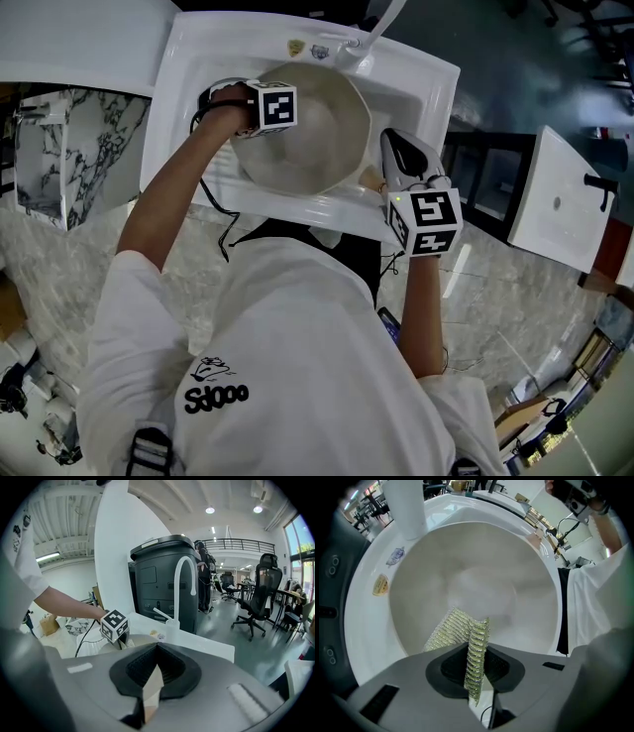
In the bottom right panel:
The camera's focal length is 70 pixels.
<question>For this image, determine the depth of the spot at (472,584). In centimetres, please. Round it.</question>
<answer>about 19cm</answer>
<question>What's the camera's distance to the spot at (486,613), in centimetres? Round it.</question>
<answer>about 19cm</answer>
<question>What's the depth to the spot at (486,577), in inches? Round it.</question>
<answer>about 7in</answer>
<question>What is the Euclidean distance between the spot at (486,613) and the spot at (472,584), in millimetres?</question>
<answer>about 83mm</answer>
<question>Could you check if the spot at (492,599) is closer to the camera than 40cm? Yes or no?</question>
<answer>yes</answer>
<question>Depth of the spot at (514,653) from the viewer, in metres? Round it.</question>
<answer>about 0.06m</answer>
